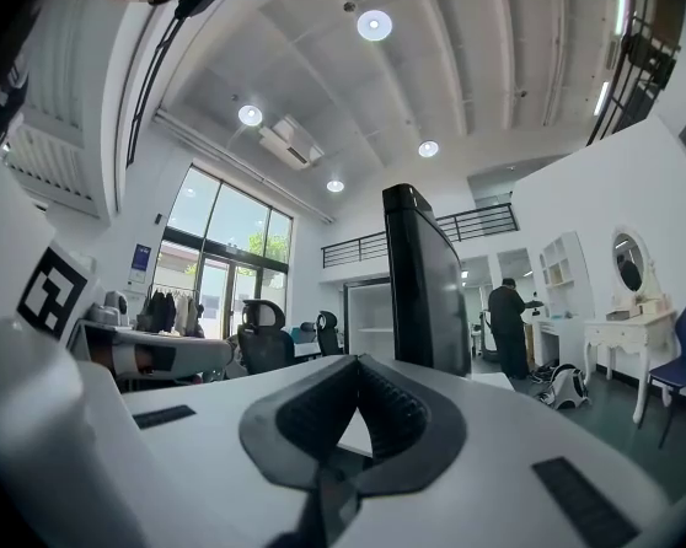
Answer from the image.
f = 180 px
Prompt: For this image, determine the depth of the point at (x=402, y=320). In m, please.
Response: Approximately 0.14 meters.

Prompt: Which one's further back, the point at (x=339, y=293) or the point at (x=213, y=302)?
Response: The point at (x=339, y=293), it's more distant.

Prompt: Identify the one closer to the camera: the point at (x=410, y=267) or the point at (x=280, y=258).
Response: The point at (x=410, y=267) is closer to the camera.

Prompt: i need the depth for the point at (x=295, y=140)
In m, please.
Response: Roughly 3.76 meters.

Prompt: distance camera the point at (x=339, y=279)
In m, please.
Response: 6.13 meters or so.

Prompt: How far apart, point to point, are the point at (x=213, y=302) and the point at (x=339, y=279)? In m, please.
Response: About 3.70 meters.

